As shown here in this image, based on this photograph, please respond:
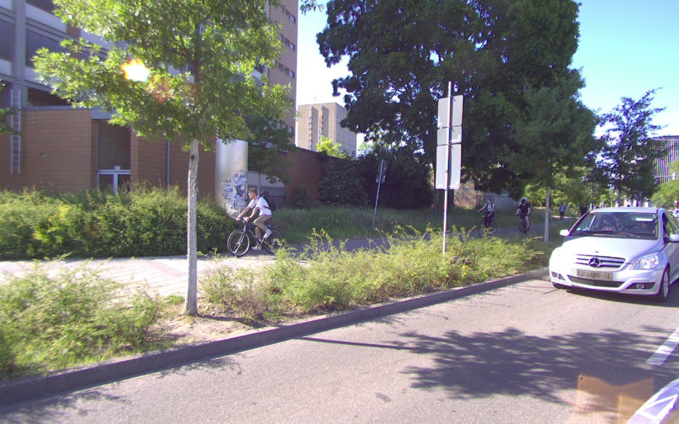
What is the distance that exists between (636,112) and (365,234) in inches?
630

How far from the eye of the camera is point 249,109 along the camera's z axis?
517 centimetres

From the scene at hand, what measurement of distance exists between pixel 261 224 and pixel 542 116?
910 centimetres

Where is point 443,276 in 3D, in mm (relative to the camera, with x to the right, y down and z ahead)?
(1957, 1172, 7839)

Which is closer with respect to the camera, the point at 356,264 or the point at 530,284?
the point at 356,264

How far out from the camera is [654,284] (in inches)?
273

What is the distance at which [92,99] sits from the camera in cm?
462

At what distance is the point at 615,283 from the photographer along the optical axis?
7.37 metres

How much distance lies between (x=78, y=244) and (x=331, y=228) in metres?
8.86

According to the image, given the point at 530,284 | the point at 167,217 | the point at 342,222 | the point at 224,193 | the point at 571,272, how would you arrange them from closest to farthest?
1. the point at 571,272
2. the point at 530,284
3. the point at 167,217
4. the point at 224,193
5. the point at 342,222

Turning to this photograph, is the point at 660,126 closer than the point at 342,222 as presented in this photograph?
No

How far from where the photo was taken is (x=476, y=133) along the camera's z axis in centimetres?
2065

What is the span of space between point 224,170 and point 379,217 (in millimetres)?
8895

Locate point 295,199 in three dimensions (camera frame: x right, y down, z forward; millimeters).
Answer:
(-2990, -836, 27253)

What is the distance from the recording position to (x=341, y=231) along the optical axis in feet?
49.9

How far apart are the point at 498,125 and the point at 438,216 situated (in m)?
6.19

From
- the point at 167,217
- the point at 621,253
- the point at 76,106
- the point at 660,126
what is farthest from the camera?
the point at 660,126

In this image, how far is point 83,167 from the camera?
56.9 ft

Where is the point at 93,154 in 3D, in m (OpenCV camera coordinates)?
(-10.76, -2.41, 17.40)

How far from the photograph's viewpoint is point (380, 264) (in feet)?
24.7

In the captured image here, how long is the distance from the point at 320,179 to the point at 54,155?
722 inches

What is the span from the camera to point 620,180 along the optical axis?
69.4ft

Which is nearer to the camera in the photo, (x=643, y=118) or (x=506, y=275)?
(x=506, y=275)
